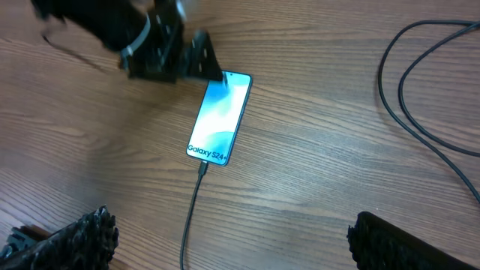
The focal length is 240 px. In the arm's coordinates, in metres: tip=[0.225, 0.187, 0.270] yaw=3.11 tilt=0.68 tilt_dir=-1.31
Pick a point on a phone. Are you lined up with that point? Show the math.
Phone: at (222, 108)
Where the gripper would land, going straight down: (282, 197)
Error right in the picture ≈ -0.095 m
Error up in the picture ≈ 0.144 m
Picture right, in the arm's axes = (cos(yaw), sin(yaw)) = (cos(3.11), sin(3.11)) = (-1.000, 0.032)
Picture up, in the arm's axes = (-sin(yaw), cos(yaw)) = (-0.032, -1.000)
Move = error right · picture right + error up · picture up = -0.095 · (-1.000, 0.032) + 0.144 · (-0.032, -1.000) = (0.090, -0.147) m
New position = tip + move = (0.225, 0.187) + (0.090, -0.147) = (0.315, 0.040) m
Distance to move = √(0.090² + (-0.147)²) = 0.172 m
Lined up (within 0.02 m)? 0.172 ≥ 0.02, so no
